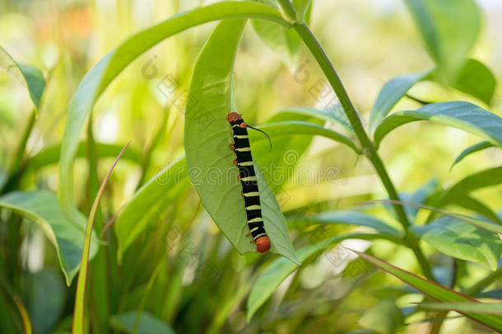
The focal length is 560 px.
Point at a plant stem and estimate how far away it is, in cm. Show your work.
Location: (360, 135)
Opposite edges: (288, 2), (431, 279)
Apparent span = √((431 - 288)² + (279 - 2)²) = 312 px
True span ≈ 21.4 cm
Depth = focal length × true span / apparent span = 560 × 21.4 / 312 = 38.4 cm
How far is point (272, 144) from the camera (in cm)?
50.3
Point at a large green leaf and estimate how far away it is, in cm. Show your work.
Location: (219, 137)
Opposite edges: (206, 43), (247, 251)
Apparent span = √((247 - 206)² + (251 - 43)²) = 212 px
True span ≈ 13.8 cm
Depth = focal length × true span / apparent span = 560 × 13.8 / 212 = 36.5 cm
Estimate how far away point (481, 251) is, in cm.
37.5
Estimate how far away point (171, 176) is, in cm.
41.3
